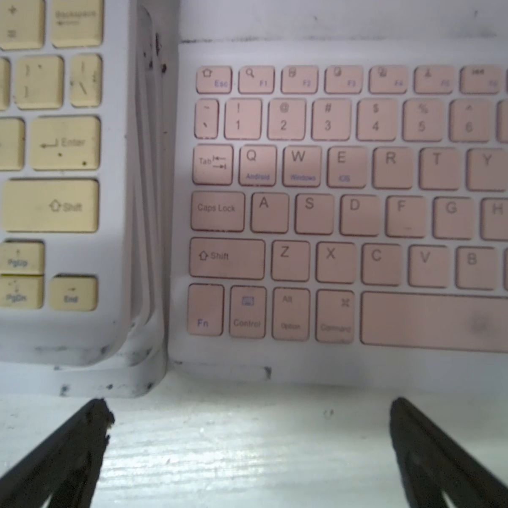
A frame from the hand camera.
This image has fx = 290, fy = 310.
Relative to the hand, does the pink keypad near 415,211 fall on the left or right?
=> right
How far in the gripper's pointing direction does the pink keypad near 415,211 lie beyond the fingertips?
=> about 4.4 cm
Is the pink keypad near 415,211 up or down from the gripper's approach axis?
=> up
